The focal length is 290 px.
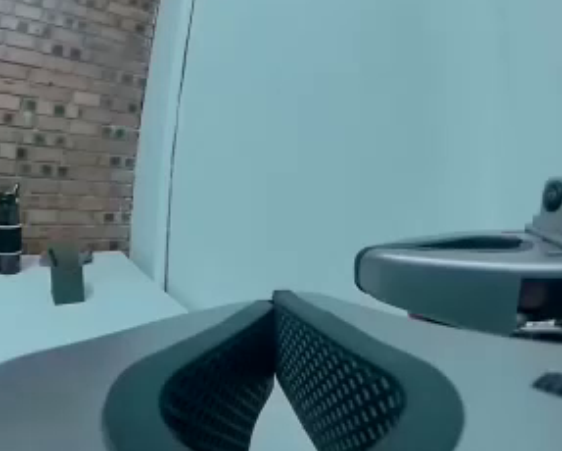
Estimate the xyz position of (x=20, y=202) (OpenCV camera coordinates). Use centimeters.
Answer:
(-97.5, -3.6, 89.2)

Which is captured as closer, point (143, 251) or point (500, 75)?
point (500, 75)

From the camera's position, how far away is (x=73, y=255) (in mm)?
719

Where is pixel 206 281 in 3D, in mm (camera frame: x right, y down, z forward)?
(-191, 149, 766)

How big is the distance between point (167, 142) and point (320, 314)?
0.905 metres

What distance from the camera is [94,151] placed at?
1044 millimetres

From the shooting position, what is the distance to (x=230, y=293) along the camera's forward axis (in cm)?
69.1

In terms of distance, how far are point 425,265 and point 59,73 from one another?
131.3 centimetres

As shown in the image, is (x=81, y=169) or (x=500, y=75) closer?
(x=500, y=75)

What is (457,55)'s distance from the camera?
0.294 meters

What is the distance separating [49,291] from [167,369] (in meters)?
0.912

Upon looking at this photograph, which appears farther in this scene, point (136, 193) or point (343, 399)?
point (136, 193)

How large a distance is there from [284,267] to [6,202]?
33.00 inches

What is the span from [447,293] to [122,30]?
1410mm

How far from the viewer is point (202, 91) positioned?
752 mm

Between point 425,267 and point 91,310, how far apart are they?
0.813 meters

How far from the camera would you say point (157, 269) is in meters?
0.926

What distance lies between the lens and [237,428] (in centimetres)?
10.0

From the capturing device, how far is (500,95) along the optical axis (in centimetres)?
26.7

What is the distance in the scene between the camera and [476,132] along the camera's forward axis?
0.296m

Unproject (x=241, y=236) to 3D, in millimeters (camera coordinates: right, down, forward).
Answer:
(-85, 25, 647)

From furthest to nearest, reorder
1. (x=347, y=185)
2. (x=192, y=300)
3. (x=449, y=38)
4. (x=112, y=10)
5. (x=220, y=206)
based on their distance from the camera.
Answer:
1. (x=112, y=10)
2. (x=192, y=300)
3. (x=220, y=206)
4. (x=347, y=185)
5. (x=449, y=38)

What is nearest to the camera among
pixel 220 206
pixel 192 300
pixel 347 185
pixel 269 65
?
pixel 347 185
